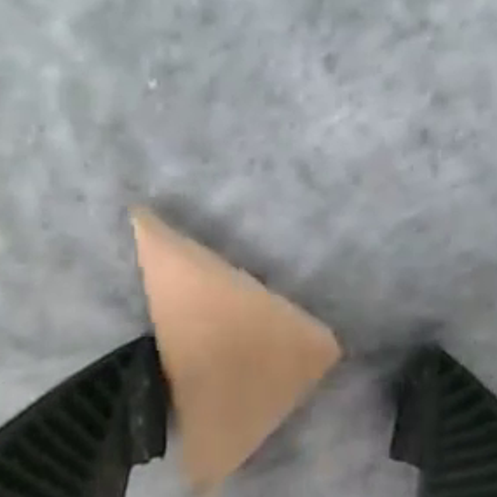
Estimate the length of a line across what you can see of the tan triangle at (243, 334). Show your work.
Actual size: about 2.3 cm
Edges: (160, 353), (315, 318)
Apparent size = sqrt((315 - 160)^2 + (353 - 318)^2) = 159 px
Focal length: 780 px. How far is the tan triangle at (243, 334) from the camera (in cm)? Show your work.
Depth = focal length * actual size / apparent size = 780 * 2.3 / 159 = 11.3 cm
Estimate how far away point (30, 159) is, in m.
0.104
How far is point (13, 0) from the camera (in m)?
0.095
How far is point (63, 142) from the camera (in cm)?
10.3
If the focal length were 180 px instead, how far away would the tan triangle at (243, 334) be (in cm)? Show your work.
Depth = focal length * actual size / apparent size = 180 * 2.3 / 159 = 2.6 cm
